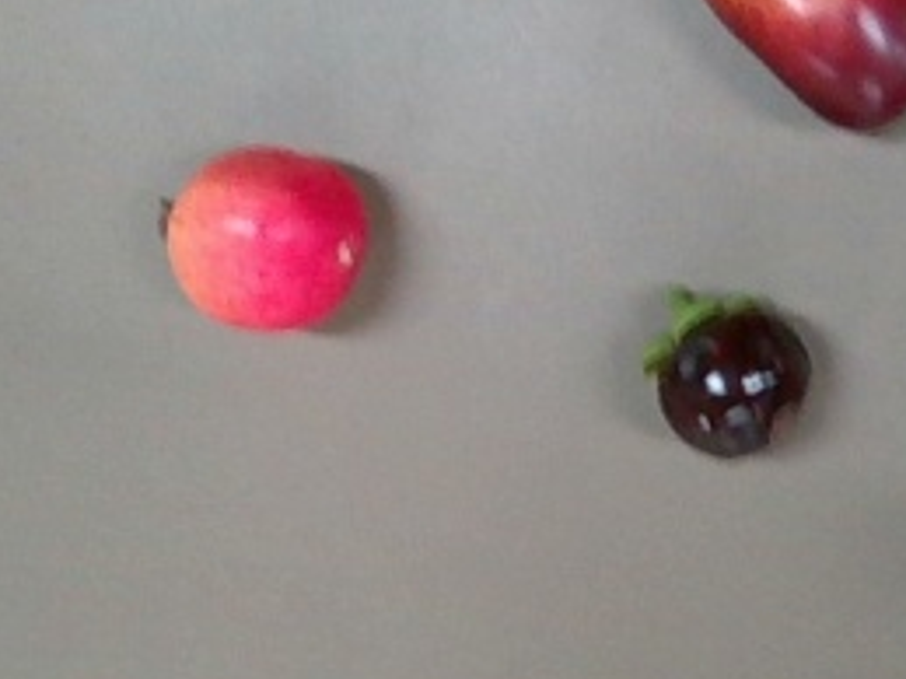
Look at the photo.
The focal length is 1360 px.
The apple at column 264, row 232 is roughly 7.9 cm across.
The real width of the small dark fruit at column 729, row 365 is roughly 6.1 cm.
